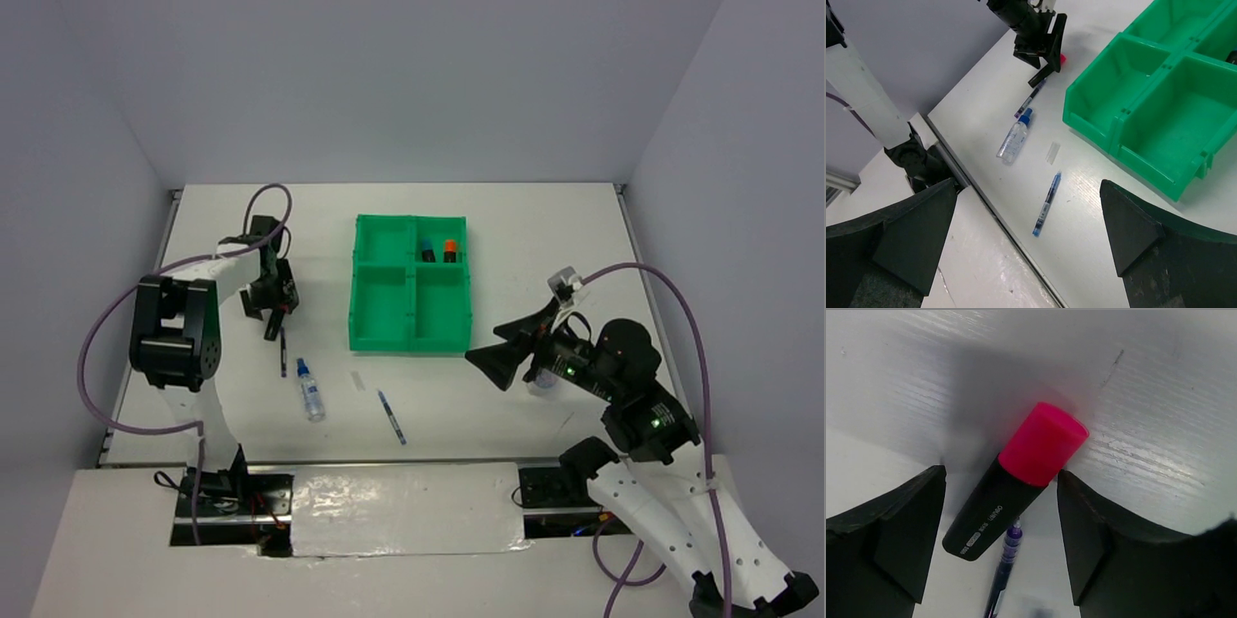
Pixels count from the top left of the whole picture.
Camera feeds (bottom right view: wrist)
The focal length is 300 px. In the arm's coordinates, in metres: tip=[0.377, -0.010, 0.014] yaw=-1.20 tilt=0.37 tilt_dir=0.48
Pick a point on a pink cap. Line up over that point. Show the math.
Pink cap: pixel (1042, 441)
Going straight down, the gripper lands at: (999, 474)
Gap right in the picture: about 0.019 m
Gap up in the picture: about 0.027 m
Picture right, in the arm's axes = (cos(yaw), sin(yaw)) = (cos(-1.20), sin(-1.20)) = (0.362, -0.932)
Picture up, in the arm's axes = (-sin(yaw), cos(yaw)) = (0.932, 0.362)
Move = gap right * picture right + gap up * picture up = 0.019 * (0.362, -0.932) + 0.027 * (0.932, 0.362) = (0.032, -0.008) m
New position = tip + move = (0.377, -0.010) + (0.032, -0.008) = (0.409, -0.018) m
Length of the move = sqrt(0.032^2 + (-0.008)^2) = 0.033 m
Lined up before moving (within 0.02 m)? 0.033 >= 0.02, so no
